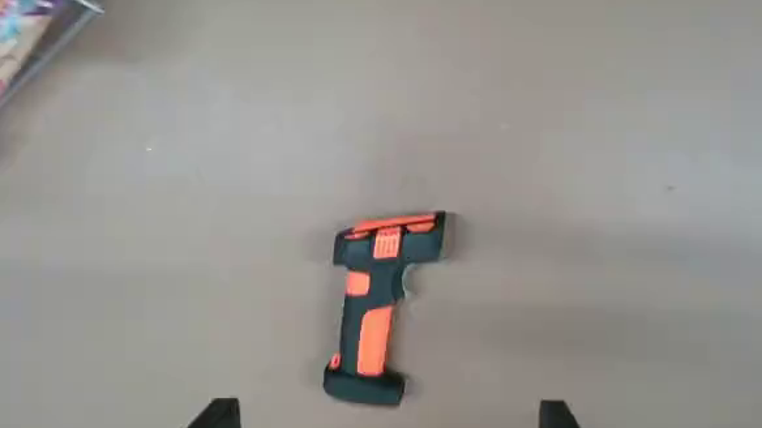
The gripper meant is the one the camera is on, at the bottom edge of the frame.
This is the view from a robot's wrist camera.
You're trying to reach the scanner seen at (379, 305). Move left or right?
left

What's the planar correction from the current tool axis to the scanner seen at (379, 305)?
left 3 centimeters / down 5 centimeters

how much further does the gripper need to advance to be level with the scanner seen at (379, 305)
30 centimeters

